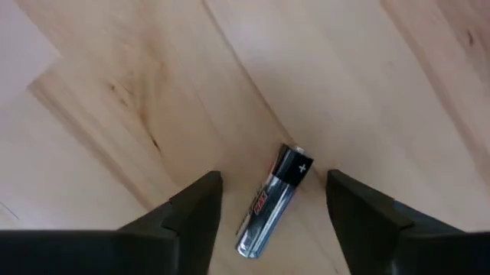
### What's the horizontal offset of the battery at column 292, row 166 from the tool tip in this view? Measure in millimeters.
right 6 mm

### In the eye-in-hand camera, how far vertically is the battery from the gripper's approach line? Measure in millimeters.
up 11 mm

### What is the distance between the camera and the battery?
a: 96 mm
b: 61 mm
a

